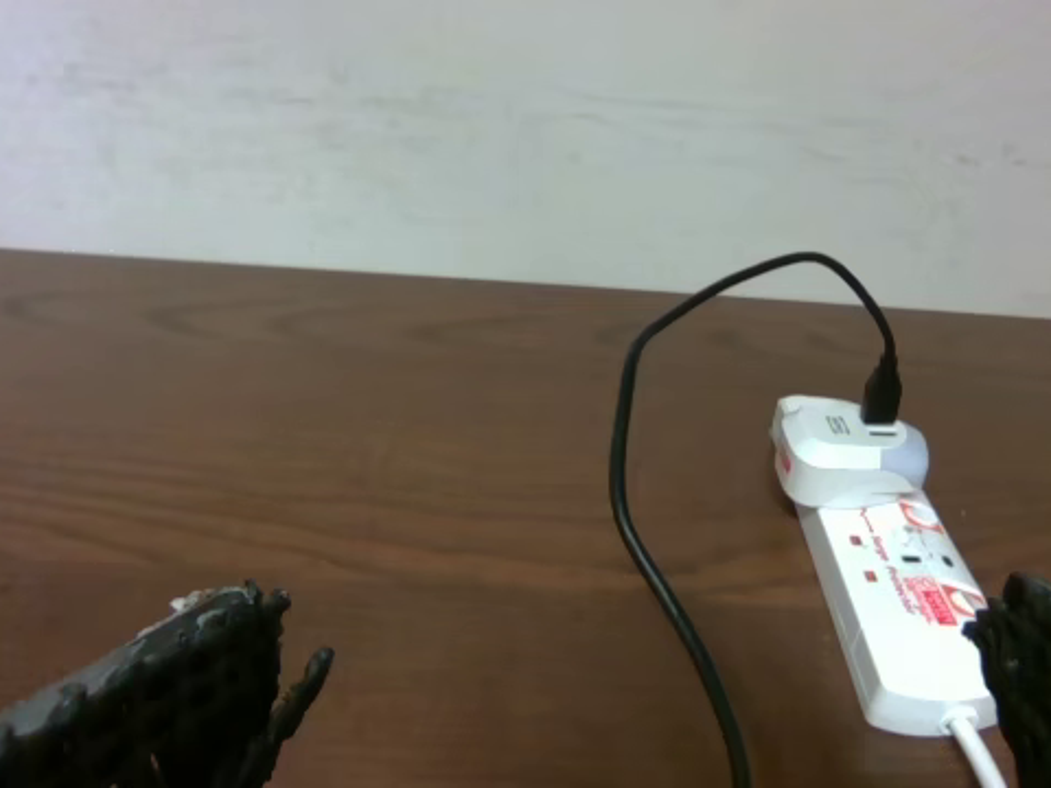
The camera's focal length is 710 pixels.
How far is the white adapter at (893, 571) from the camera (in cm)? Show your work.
Real span ≈ 15.7 cm
Opposite edges: (831, 399), (953, 735)
Span in the image = √((953 − 831)² + (735 − 399)²) = 357 px
Distance from the camera = focal length × real span ÷ span in the image = 710 × 15.7 ÷ 357 = 31.2 cm
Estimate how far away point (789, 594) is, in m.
0.328
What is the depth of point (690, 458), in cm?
41.5
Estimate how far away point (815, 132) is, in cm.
55.6
